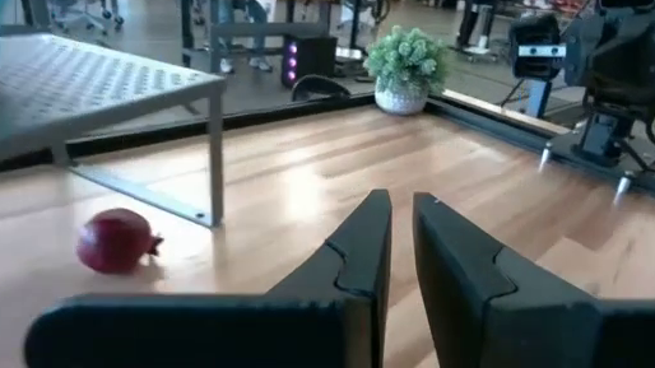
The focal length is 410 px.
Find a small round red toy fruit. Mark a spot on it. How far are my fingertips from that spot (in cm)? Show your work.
Where the fingertips would meet: pixel (399, 214), depth ≈ 11.0 cm
Small round red toy fruit: pixel (116, 241), depth ≈ 28.7 cm
Ahead = object depth - fingertip depth = 28.7 - 11.0 = 17.7 cm
Right of the fingertips ≈ -18.1 cm
Down from the fingertips ≈ 5.0 cm
Total distance = √(ahead² + right² + down²) = √(17.7² + (-18.1)² + 5.0²) = 25.8 cm
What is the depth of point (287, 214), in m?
0.405
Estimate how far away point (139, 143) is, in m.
0.505
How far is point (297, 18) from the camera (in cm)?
410.9
